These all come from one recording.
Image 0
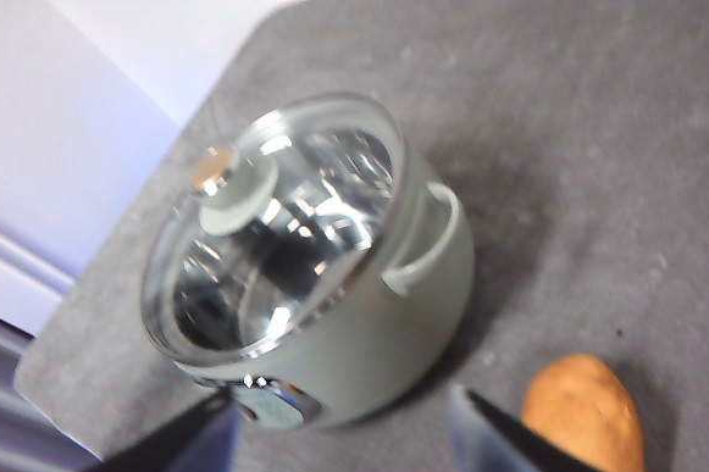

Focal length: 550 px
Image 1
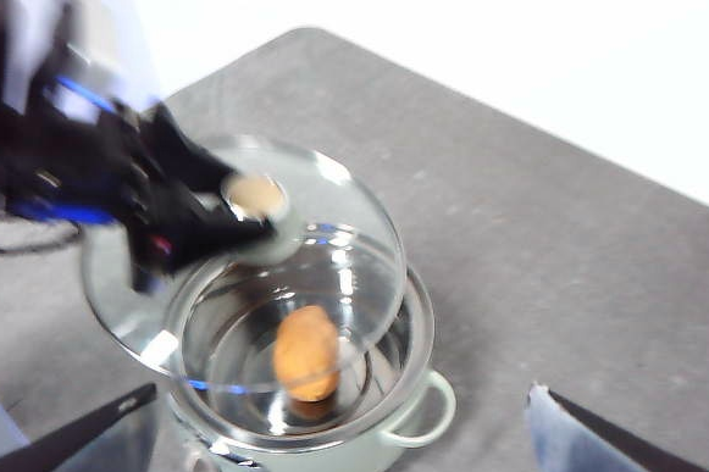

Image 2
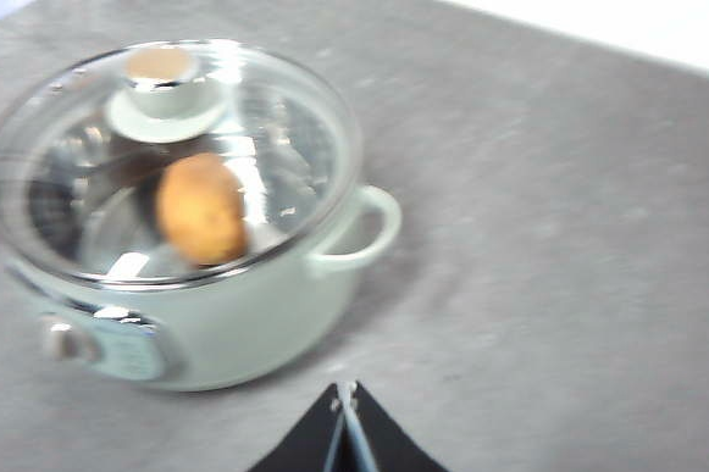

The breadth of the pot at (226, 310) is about 230 millimetres.
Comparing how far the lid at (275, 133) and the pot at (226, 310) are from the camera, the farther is the lid.
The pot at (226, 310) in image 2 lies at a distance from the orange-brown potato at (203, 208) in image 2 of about 98 millimetres.
